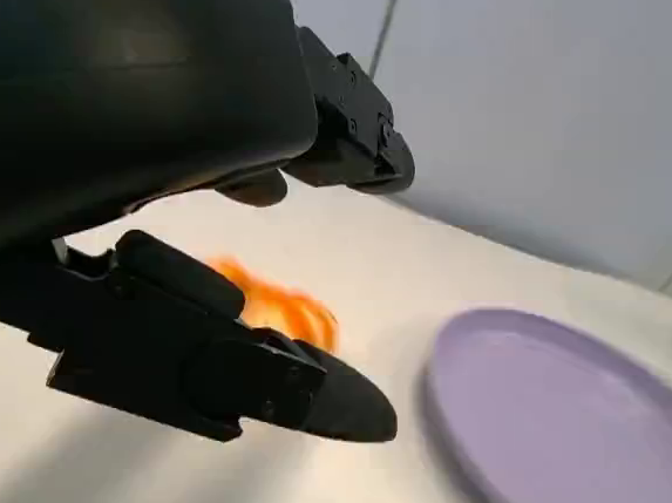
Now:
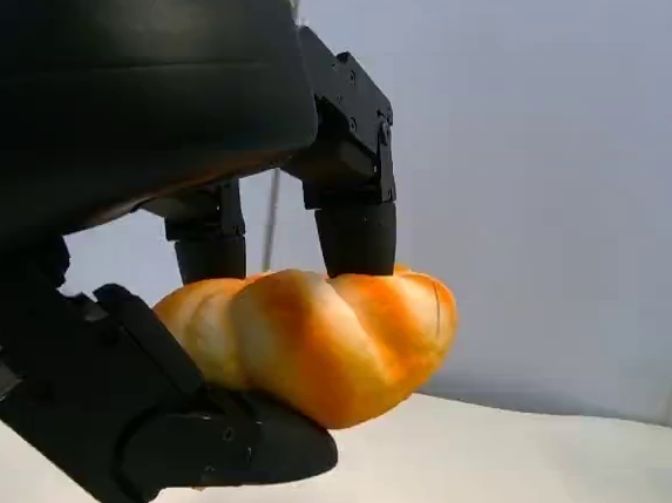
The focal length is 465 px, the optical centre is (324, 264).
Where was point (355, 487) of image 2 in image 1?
[422, 287]
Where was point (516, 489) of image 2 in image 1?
[535, 309]
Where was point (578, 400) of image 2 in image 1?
[600, 260]
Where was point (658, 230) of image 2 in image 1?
out of view
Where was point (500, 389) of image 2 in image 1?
[538, 241]
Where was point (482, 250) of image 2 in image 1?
[559, 121]
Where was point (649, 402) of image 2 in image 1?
[657, 271]
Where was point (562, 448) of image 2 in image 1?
[576, 291]
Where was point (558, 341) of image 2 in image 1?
[600, 211]
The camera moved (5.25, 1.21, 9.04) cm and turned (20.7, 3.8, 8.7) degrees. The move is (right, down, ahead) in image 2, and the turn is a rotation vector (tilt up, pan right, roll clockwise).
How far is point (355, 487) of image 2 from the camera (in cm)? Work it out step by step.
Match in image 1: (422, 287)
Lens distortion: small
Without the rotation = (422, 287) rotated by (-20.7, -3.8, -8.7) degrees = (413, 450)
Shift in x = 413 − 355 = 58 px
Pixels from centre = 413 − 324 = 89 px
Depth = (focal length × move right − pixels from centre × move ahead) / shift = (465 × 5.25 − 89 × 9.04) / 58 = (2441.25 − 804.56) / 58 = 1636.69 / 58 = 28.2 cm
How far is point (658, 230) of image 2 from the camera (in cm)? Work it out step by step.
Match in image 1: out of view, so can't triangulate
Depth by eye ≈ 37.8 cm
